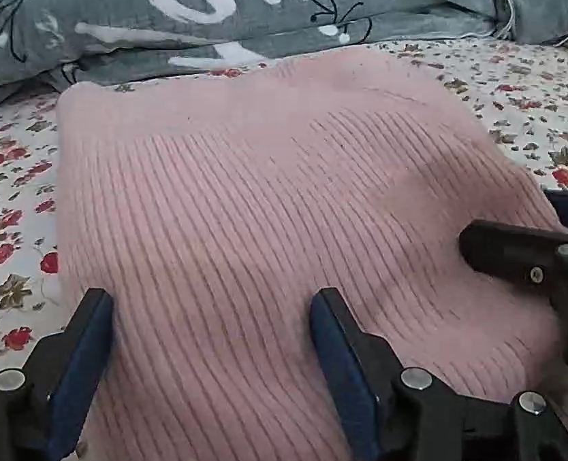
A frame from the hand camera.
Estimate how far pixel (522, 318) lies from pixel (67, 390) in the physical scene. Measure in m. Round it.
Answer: Close to 0.13 m.
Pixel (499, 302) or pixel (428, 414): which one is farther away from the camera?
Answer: Pixel (499, 302) is further away.
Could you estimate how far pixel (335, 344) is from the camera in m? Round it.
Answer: 0.10 m, roughly.
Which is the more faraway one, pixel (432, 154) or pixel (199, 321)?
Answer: Pixel (432, 154), by depth.
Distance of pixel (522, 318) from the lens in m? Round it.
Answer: About 0.12 m from the camera.
